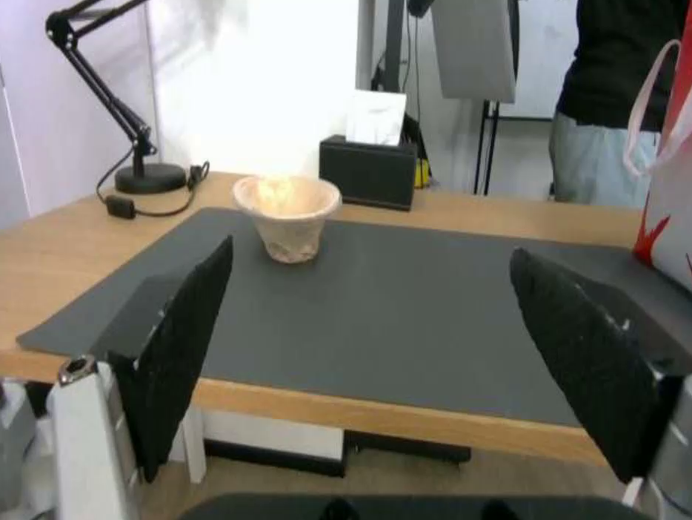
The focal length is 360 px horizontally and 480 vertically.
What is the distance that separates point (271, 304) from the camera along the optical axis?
1.399 feet

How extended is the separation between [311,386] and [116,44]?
90.4 centimetres

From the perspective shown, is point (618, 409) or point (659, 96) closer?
point (618, 409)

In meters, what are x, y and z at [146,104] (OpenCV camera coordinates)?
(-0.511, -0.298, 0.916)

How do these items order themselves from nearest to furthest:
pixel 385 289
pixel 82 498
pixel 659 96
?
1. pixel 82 498
2. pixel 385 289
3. pixel 659 96

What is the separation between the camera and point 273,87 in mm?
896

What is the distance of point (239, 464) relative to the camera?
4.102 ft

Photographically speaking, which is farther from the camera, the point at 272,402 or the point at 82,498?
the point at 272,402

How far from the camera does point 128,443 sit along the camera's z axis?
0.08m

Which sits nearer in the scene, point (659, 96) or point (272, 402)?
point (272, 402)

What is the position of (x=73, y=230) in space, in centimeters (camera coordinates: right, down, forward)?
(-43.7, -3.6, 57.2)

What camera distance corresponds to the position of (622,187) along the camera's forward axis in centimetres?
118.3

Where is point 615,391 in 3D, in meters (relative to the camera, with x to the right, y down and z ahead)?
(0.062, 0.023, 0.084)

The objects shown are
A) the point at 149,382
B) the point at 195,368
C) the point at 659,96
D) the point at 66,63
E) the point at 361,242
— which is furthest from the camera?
the point at 659,96

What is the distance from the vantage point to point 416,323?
1.351ft

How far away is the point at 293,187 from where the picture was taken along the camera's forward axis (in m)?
0.60

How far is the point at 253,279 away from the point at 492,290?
315mm

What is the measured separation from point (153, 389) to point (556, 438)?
0.32 meters

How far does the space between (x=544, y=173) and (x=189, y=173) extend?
292.6cm

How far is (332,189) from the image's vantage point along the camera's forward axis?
1.776 ft

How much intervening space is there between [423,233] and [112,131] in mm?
842

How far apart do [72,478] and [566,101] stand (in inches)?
61.97

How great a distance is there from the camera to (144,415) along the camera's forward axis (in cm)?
7.9
